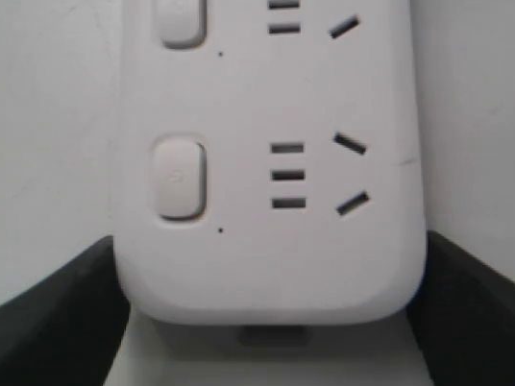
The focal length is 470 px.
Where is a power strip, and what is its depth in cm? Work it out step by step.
Position in the image: (268, 187)
Edges: (118, 138), (417, 138)
Apparent size = 417 - 118 = 299 px
Real size ≈ 6.3 cm
Distance from the camera = focal length · real size / apparent size = 470 · 6.3 / 299 = 9.9 cm
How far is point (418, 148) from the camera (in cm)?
9.8
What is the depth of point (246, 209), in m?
0.10
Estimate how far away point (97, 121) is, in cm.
14.2
